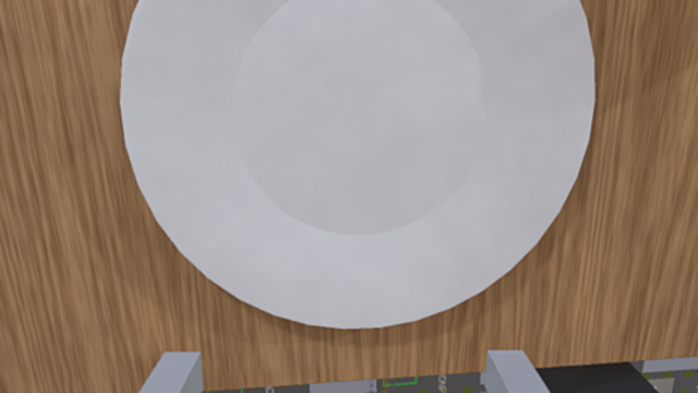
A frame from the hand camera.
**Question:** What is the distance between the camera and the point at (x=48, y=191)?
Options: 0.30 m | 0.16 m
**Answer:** 0.30 m

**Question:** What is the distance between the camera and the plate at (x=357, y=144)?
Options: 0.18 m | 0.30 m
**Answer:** 0.30 m

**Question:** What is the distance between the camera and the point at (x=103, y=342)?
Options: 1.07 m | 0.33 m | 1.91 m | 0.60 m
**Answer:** 0.33 m

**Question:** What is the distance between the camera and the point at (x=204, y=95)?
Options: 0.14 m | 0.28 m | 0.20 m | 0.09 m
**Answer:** 0.28 m

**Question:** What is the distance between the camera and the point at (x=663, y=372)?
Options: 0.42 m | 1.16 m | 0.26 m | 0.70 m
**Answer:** 1.16 m

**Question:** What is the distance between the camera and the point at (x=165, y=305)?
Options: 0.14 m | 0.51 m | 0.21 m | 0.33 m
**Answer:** 0.33 m

